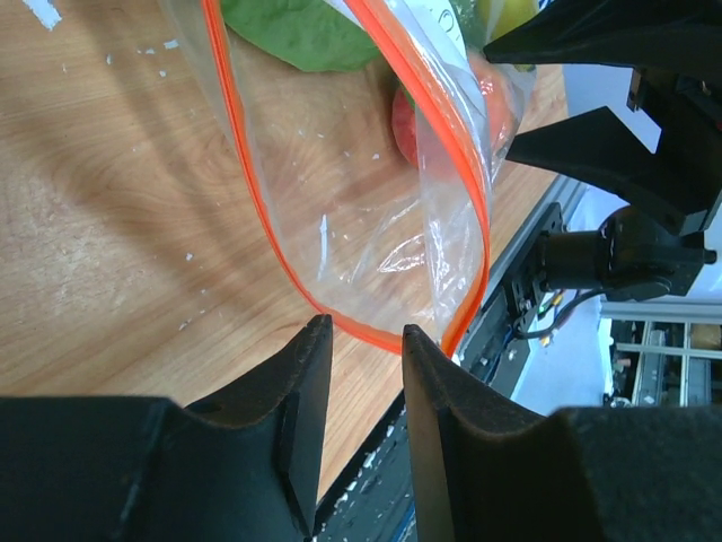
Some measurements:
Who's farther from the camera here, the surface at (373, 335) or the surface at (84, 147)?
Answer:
the surface at (373, 335)
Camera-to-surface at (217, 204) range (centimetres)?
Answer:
17.5 centimeters
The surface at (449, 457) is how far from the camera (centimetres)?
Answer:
6.0 centimeters
